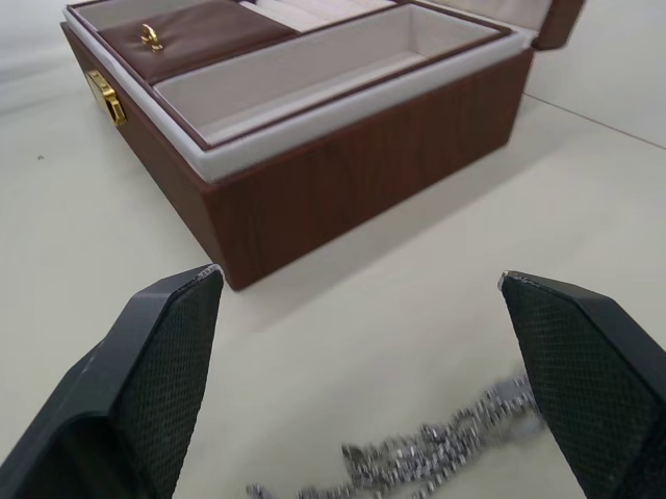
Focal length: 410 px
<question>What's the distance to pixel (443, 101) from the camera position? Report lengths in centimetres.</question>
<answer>16.9 cm</answer>
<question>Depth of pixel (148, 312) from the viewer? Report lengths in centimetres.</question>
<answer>6.9 cm</answer>
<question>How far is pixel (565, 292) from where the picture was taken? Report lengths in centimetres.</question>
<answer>7.9 cm</answer>
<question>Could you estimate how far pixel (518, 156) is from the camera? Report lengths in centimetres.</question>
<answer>21.1 cm</answer>
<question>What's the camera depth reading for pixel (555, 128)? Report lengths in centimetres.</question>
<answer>22.6 cm</answer>
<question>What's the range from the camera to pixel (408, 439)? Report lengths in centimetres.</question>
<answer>11.7 cm</answer>
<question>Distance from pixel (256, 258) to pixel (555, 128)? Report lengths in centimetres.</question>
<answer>18.6 cm</answer>
